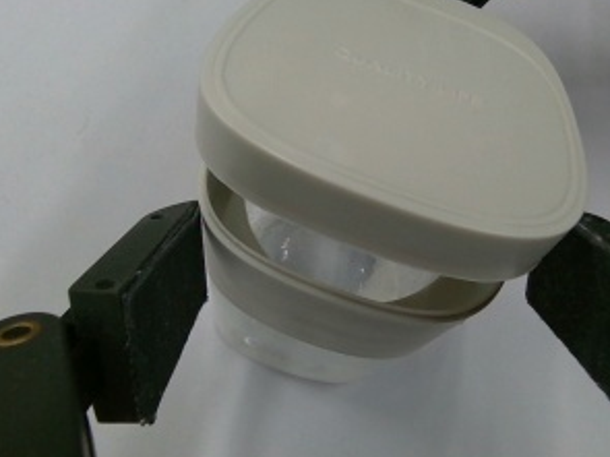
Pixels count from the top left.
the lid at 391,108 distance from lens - 7.7 cm
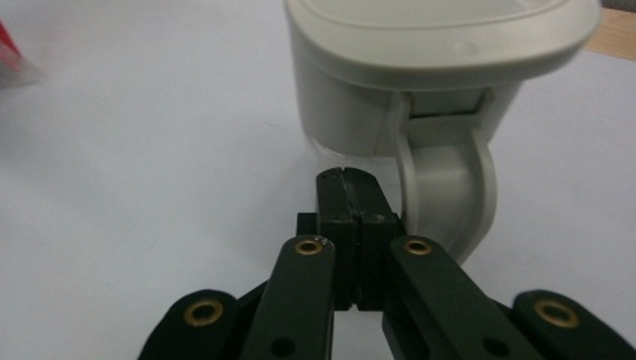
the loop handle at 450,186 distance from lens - 9.0 cm
